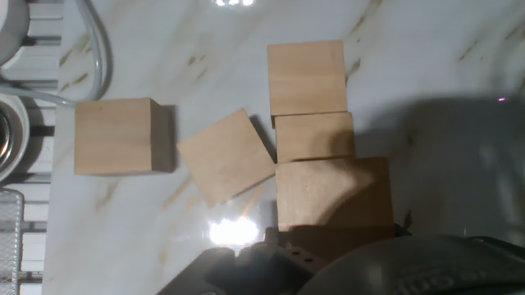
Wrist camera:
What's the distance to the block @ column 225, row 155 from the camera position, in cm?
Estimated at 28.6 cm.
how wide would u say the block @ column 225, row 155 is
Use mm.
Best guess: 60 mm.
